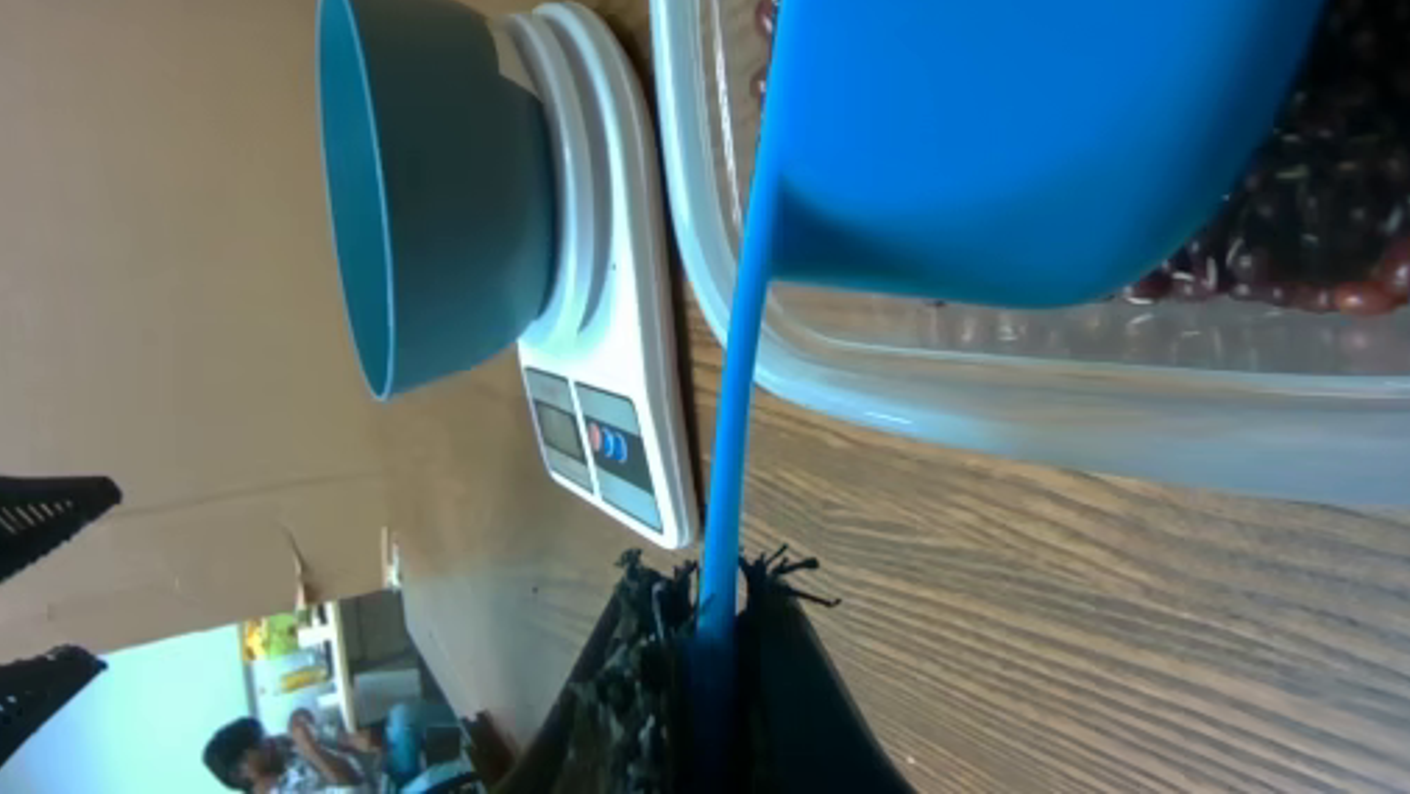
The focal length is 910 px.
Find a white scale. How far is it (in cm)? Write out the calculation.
Pixel: (600, 344)
Endpoints: (560, 5), (618, 520)
Apparent size = √((618 − 560)² + (520 − 5)²) = 518 px
True size ≈ 21.3 cm
Depth = focal length × true size / apparent size = 910 × 21.3 / 518 = 37.4 cm
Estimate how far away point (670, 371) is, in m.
0.339
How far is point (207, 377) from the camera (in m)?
0.984
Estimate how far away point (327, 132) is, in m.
0.418
